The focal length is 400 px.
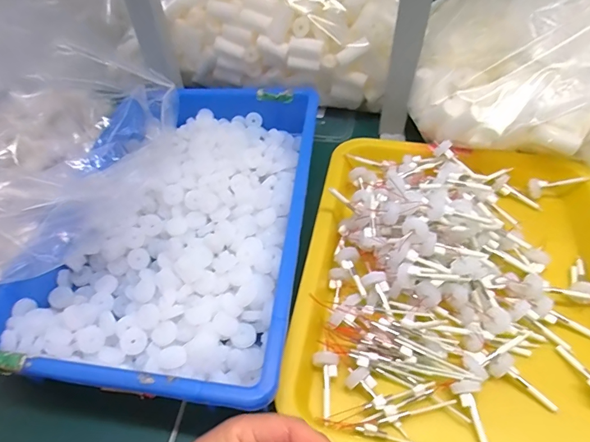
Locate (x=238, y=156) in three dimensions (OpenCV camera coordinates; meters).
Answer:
(-0.062, -0.070, 0.434)

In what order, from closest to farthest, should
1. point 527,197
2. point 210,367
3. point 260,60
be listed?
point 210,367 → point 527,197 → point 260,60

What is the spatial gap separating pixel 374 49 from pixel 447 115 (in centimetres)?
12.0

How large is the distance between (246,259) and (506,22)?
354 millimetres

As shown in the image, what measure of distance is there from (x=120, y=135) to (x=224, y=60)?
0.630ft

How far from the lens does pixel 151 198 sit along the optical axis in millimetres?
419

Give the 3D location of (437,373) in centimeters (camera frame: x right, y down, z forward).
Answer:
(10.6, 11.5, 31.4)

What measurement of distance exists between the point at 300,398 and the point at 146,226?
0.721 ft

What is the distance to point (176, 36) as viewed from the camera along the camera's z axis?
519mm

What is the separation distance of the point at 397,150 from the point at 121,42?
39.3 centimetres

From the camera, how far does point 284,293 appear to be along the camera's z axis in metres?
0.31

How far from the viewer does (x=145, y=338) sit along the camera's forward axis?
32.3cm

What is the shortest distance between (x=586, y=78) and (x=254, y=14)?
1.134 feet

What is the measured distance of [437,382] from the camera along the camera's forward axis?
312 mm

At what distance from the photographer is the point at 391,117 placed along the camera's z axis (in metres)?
0.51

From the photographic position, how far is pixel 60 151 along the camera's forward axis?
41.8cm

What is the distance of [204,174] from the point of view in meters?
0.42

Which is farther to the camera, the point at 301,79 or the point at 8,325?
the point at 301,79

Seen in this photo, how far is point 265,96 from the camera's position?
49.3 centimetres

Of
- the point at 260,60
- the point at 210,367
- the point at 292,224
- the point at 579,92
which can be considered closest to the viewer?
the point at 210,367

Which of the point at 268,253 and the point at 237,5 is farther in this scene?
the point at 237,5

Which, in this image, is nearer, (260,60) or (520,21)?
(520,21)

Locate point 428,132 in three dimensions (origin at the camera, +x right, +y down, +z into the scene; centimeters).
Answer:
(14.9, -10.0, 46.9)
